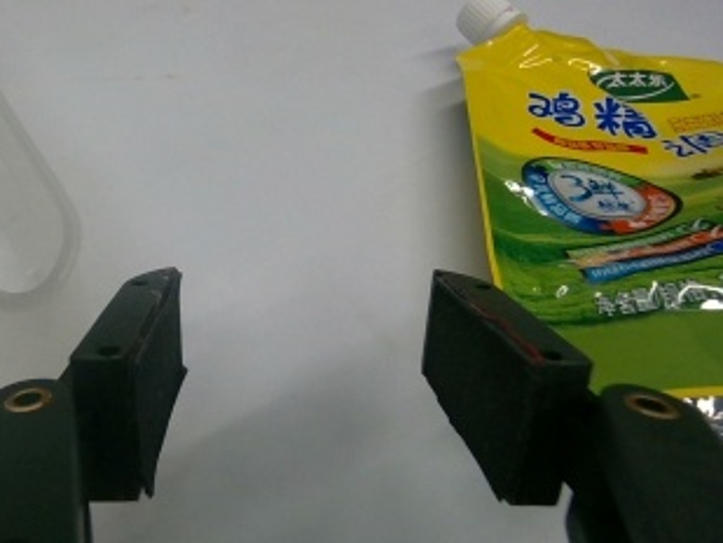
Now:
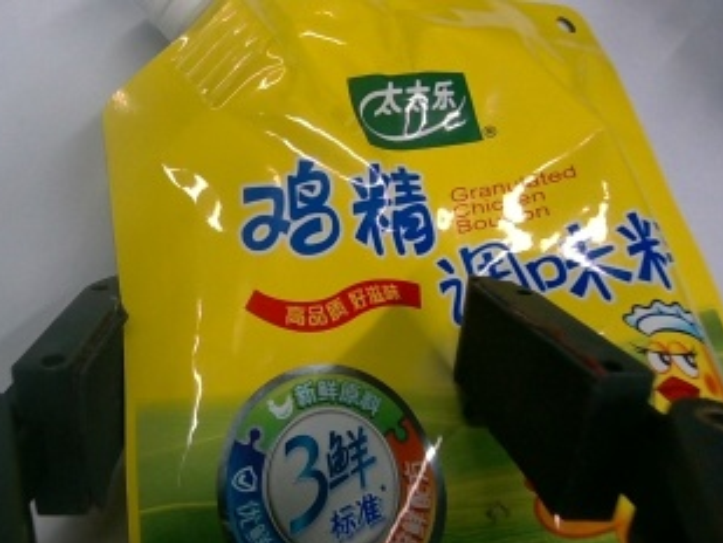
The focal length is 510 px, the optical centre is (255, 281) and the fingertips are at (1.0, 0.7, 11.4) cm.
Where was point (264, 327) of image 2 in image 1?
[541, 139]
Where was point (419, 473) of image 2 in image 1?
[660, 197]
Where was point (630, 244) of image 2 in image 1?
out of view
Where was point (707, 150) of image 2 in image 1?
out of view
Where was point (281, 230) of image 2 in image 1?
[549, 114]
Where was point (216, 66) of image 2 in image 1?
[510, 53]
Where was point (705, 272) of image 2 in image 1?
out of view
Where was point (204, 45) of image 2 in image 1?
[503, 46]
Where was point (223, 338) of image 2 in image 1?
[518, 136]
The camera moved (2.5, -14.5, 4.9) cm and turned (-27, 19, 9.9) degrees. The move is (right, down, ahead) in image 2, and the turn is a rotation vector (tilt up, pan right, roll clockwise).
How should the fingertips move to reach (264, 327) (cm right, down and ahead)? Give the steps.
Match in image 1: (541, 139)
Lens distortion: small
Without the rotation = (541, 139) rotated by (27, -19, -9.9) degrees = (342, -189)
Shift in y = -189 - 327 = -516 px
Pixels from centre = -189 - 281 = -470 px
Depth = (focal length * move down - pixels from centre * move ahead) / shift = (510 * (-14.5) - (-470) * 4.9) / (-516) = (-7395 - (-2303)) / (-516) = -5092 / (-516) = 9.9 cm
Right of the camera = (x - centre x) * depth / focal length = (264 - 255) * 9.9 / 510 = 0.2 cm
Down from the camera = (y - centre y) * depth / focal length = (327 - 281) * 9.9 / 510 = 0.9 cm
From the fingertips = (right, down, depth) - fingertips = (0.2, 0.9, 9.9) - (1.0, 0.7, 11.4) = (-0.8, 0.2, -1.5) cm
If I closed now, would that point be between the fingertips? yes
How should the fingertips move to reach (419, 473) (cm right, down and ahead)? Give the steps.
Match in image 1: (660, 197)
Lens distortion: small
Without the rotation = (660, 197) rotated by (27, -19, -9.9) degrees = (450, -110)
Shift in y = -110 - 473 = -583 px
Pixels from centre = -110 - 281 = -391 px
Depth = (focal length * move down - pixels from centre * move ahead) / shift = (510 * (-14.5) - (-391) * 4.9) / (-583) = (-7395 - (-1915.9)) / (-583) = -5479.1 / (-583) = 9.4 cm
Right of the camera = (x - centre x) * depth / focal length = (419 - 255) * 9.4 / 510 = 3.0 cm
Down from the camera = (y - centre y) * depth / focal length = (473 - 281) * 9.4 / 510 = 3.5 cm
From the fingertips = (right, down, depth) - fingertips = (3.0, 3.5, 9.4) - (1.0, 0.7, 11.4) = (2.0, 2.8, -2.0) cm
If I closed now, would that point be between the fingertips? no
